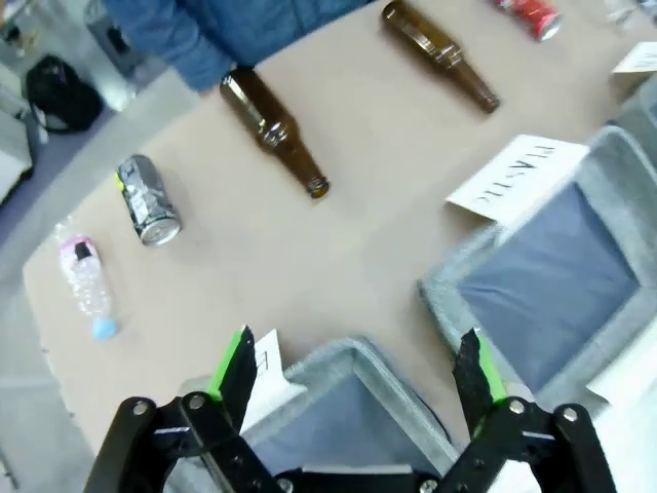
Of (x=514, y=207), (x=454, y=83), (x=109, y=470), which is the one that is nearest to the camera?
(x=109, y=470)

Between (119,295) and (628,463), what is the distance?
2.318ft

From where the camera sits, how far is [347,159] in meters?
0.426

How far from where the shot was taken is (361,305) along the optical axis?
1.299 feet

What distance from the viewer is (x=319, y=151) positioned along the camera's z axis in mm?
428

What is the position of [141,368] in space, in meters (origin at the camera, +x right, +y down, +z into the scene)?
(-0.245, 0.129, 0.411)

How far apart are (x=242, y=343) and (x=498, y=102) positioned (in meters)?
0.429

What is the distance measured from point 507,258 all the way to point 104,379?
0.519m

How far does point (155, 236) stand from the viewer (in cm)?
41.0

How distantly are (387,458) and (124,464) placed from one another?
1.112 ft

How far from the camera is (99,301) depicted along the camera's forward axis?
1.375ft

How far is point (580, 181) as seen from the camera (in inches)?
14.06

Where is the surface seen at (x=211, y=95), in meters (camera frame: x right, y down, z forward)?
(-0.175, -0.240, 0.465)

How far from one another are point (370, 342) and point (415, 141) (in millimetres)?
241

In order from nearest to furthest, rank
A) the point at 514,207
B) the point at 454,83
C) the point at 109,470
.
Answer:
1. the point at 109,470
2. the point at 514,207
3. the point at 454,83

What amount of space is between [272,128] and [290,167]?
0.161ft

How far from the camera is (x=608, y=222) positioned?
34.9 cm

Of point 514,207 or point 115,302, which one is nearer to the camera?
point 514,207

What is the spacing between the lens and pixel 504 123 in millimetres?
405

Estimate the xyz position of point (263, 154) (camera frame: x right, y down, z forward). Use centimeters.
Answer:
(-9.0, -13.7, 43.8)

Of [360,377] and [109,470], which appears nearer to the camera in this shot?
[109,470]

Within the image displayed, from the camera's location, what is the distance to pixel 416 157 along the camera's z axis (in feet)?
1.373

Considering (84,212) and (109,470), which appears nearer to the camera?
(109,470)
